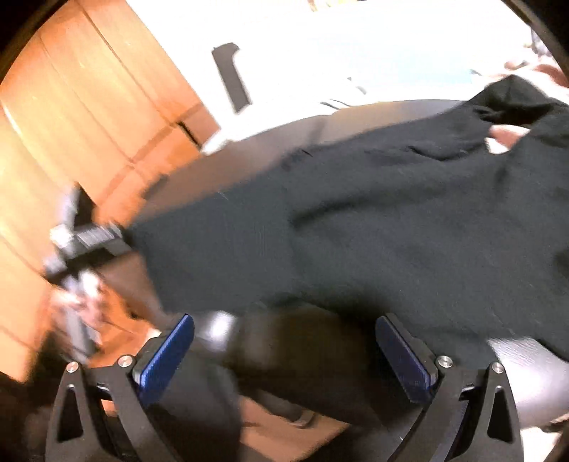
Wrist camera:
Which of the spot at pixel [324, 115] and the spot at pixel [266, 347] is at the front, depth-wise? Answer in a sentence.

The spot at pixel [266, 347] is closer to the camera.

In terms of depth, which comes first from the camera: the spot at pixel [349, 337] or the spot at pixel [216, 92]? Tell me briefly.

The spot at pixel [349, 337], I think.

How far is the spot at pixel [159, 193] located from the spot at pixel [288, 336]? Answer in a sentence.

That's roughly 82.1 cm.

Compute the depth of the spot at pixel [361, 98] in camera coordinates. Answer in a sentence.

It's 66.7 cm away.

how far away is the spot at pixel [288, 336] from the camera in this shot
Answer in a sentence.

The spot at pixel [288, 336] sits about 18.6 cm away.

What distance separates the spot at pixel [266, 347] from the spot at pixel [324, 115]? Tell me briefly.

Around 51.3 cm, point to point.

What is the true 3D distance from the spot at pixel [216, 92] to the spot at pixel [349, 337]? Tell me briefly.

About 169.4 cm.

